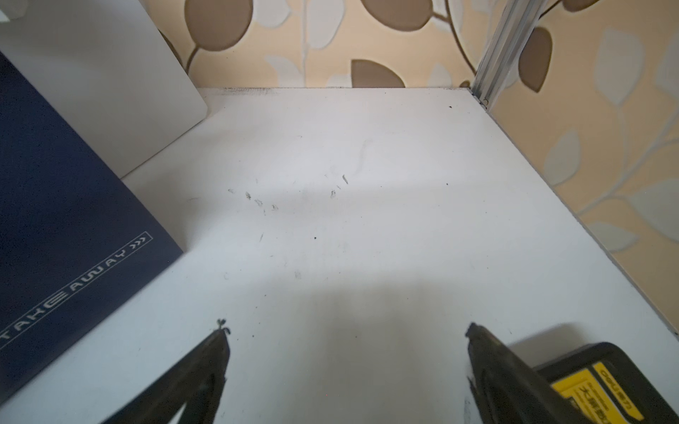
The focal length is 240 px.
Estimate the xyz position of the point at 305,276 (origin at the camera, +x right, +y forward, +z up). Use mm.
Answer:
(-27, 191, -48)

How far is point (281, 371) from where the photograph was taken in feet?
0.500

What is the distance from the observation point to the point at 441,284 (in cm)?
19.0

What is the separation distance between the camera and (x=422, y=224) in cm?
22.7

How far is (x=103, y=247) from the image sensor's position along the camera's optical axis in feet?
0.484

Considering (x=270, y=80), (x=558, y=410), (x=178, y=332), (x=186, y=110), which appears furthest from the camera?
(x=270, y=80)

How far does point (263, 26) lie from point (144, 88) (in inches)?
7.66

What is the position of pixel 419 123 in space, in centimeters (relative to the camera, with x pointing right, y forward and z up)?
(11.6, 33.8, 11.9)

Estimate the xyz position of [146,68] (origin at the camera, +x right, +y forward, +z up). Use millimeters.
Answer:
(-200, 250, 139)

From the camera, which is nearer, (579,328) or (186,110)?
(579,328)

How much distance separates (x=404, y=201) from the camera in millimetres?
244

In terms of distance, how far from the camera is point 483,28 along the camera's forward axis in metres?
0.366

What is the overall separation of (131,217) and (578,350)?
28.9cm

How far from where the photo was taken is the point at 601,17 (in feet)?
0.833

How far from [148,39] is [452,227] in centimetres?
35.4

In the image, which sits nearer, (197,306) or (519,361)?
(519,361)

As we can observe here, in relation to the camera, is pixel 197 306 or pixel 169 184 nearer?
pixel 197 306

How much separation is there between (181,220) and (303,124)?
187 millimetres

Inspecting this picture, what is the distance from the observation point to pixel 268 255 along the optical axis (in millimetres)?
202

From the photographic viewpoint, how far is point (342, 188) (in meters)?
0.252

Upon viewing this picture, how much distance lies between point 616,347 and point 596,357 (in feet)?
0.053

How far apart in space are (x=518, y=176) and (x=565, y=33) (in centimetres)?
19.6

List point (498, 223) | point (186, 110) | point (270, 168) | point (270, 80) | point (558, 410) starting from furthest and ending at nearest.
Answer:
1. point (270, 80)
2. point (186, 110)
3. point (270, 168)
4. point (498, 223)
5. point (558, 410)
